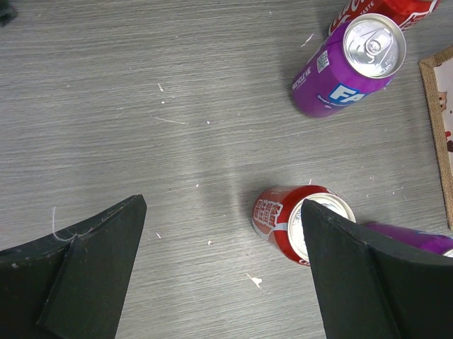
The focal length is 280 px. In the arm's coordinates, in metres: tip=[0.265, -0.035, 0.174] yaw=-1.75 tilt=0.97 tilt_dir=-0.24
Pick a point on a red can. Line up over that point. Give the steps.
Red can: at (276, 218)
Going straight down, the gripper lands at: (210, 198)
Offset right in the image ≈ 0.048 m
Offset up in the image ≈ -0.015 m
Image right, in the arm's axes = (cos(yaw), sin(yaw)) = (cos(-1.75), sin(-1.75)) = (-0.178, -0.984)
Image up, in the arm's axes = (-sin(yaw), cos(yaw)) = (0.984, -0.178)
Move = offset right × image right + offset up × image up = 0.048 × (-0.178, -0.984) + (-0.015) × (0.984, -0.178) = (-0.023, -0.045) m
Target = tip + move = (0.265, -0.035) + (-0.023, -0.045) = (0.242, -0.080) m
Distance to move = √((-0.023)² + (-0.045)²) = 0.051 m
Lined up to begin with (within 0.02 m)? 0.051 ≥ 0.02, so no
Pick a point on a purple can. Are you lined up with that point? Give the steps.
Purple can: at (357, 60)
Going straight down, the gripper lands at: (210, 198)
Offset right in the image ≈ 0.111 m
Offset up in the image ≈ 0.112 m
Image right, in the arm's axes = (cos(yaw), sin(yaw)) = (cos(-1.75), sin(-1.75)) = (-0.178, -0.984)
Image up, in the arm's axes = (-sin(yaw), cos(yaw)) = (0.984, -0.178)
Move = offset right × image right + offset up × image up = 0.111 × (-0.178, -0.984) + 0.112 × (0.984, -0.178) = (0.090, -0.129) m
Target = tip + move = (0.265, -0.035) + (0.090, -0.129) = (0.355, -0.164) m
Distance to move = √(0.090² + (-0.129)²) = 0.157 m
Lined up (within 0.02 m)? 0.157 ≥ 0.02, so no
